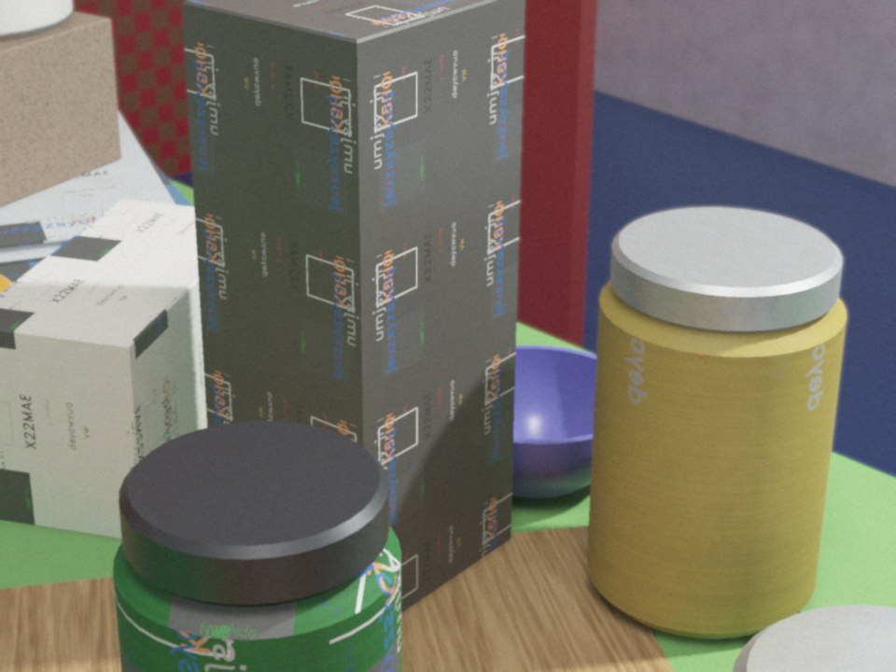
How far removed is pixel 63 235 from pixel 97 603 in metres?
0.228

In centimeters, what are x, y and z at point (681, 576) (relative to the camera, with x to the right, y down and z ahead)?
(7.3, 7.5, 54.0)

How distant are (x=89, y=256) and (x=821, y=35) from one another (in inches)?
117.41

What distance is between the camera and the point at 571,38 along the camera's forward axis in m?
2.209

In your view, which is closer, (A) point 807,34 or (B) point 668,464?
(B) point 668,464

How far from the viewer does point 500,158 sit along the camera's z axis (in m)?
0.540

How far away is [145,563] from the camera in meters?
0.364

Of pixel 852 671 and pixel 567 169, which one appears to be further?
pixel 567 169

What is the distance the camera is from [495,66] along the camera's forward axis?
0.525 meters

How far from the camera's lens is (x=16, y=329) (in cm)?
58.4

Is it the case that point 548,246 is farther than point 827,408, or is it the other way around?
point 548,246

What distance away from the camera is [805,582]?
0.556 meters

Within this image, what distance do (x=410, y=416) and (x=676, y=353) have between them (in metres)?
0.087

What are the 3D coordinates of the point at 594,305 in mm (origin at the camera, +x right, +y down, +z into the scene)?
(243, -50, 2859)

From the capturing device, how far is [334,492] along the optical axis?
0.374 m

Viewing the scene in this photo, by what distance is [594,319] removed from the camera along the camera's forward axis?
2808mm

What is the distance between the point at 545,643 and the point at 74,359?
18.4 cm
